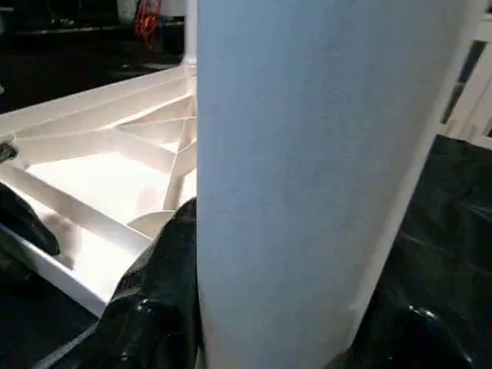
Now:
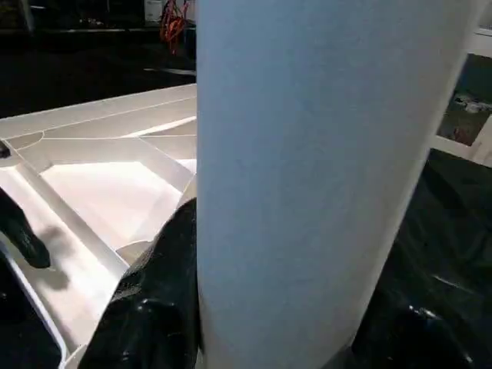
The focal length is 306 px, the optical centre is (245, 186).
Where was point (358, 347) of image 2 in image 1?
on the gripper
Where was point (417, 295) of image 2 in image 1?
on the gripper
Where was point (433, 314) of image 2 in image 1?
on the gripper
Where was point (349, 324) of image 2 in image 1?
on the gripper
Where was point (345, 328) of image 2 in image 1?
on the gripper
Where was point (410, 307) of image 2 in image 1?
on the gripper
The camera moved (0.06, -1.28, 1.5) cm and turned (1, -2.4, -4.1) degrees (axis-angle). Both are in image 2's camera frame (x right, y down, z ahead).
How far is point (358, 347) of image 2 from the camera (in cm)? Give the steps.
Same point in image 1: it moves with the camera, so can't triangulate
Depth ≈ 7.4 cm
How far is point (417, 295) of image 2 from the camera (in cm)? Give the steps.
Same point in image 1: it moves with the camera, so can't triangulate
Depth ≈ 6.3 cm
